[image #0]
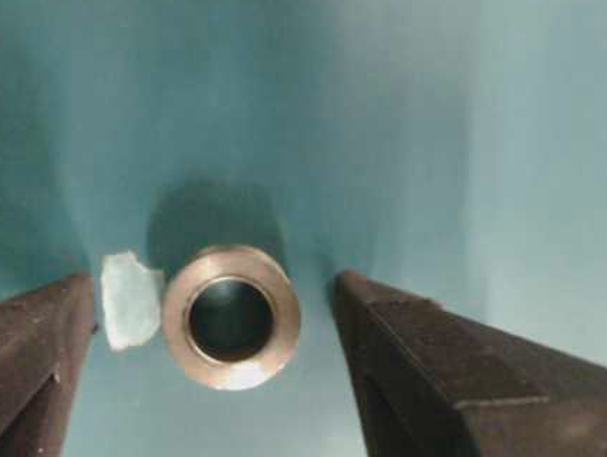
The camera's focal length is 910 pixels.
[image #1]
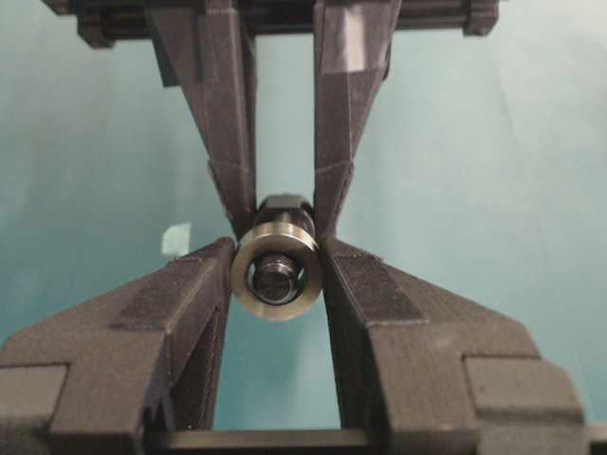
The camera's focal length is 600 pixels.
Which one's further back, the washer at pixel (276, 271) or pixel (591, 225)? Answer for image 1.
pixel (591, 225)

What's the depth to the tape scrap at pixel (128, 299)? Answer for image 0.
16.7 cm

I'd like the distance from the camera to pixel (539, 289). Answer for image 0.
17.3 cm

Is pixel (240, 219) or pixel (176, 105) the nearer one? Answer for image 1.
pixel (240, 219)

